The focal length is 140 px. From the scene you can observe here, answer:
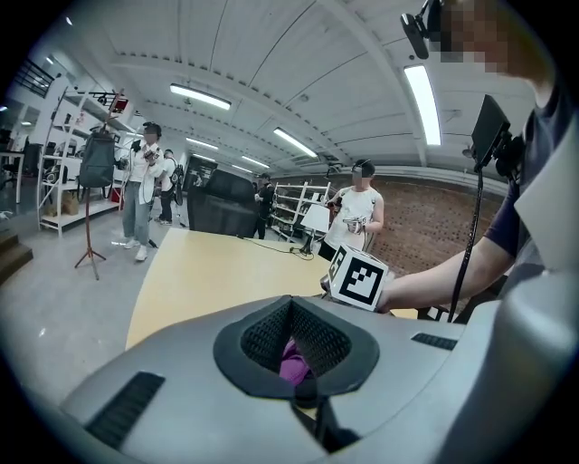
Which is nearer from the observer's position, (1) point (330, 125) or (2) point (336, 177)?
(1) point (330, 125)

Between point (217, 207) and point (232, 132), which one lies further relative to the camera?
point (232, 132)

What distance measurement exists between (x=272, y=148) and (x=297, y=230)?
2847mm

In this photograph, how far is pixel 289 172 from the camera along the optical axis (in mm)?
5217

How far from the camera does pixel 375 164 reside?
10.216 ft

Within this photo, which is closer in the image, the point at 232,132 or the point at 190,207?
the point at 190,207

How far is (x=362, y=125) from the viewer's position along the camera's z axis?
6.418ft

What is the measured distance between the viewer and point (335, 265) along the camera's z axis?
207 mm

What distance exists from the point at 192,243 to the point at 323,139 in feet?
10.94

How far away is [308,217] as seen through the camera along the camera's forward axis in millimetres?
979

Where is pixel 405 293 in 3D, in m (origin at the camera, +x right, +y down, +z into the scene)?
(0.183, 0.098, 0.165)

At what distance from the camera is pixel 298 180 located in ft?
16.15

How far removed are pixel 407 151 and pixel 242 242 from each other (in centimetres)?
337.3

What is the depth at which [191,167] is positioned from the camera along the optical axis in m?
4.68

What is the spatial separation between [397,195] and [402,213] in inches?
16.96

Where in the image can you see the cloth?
[293,359]

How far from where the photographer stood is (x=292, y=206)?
4.72m

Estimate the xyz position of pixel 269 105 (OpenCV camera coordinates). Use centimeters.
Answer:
(-36.8, -227.4, 195.3)
